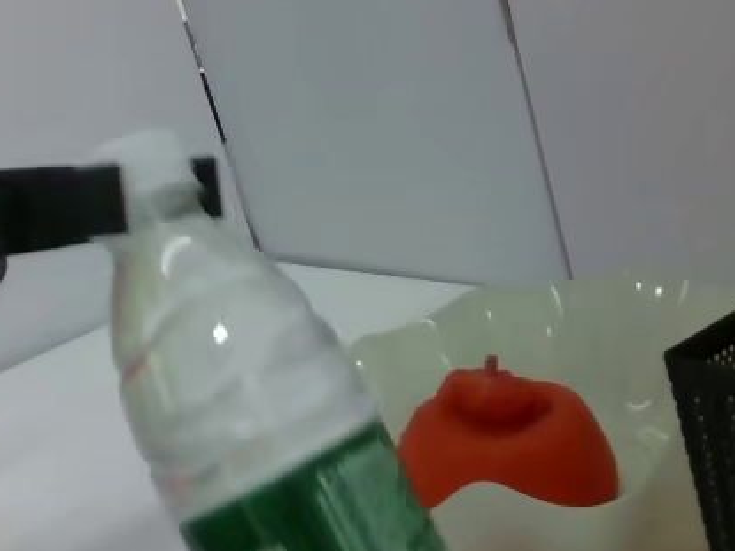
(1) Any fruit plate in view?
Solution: Yes.
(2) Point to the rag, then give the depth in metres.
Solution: I can't answer that: there isn't a rag in the photo.
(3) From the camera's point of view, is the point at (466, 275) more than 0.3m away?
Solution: Yes.
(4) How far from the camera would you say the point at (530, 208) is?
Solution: The point at (530, 208) lies at roughly 0.682m from the camera.
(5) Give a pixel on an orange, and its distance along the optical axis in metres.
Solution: (514, 438), 0.411m
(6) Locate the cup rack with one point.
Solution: I can't find the cup rack in this picture.
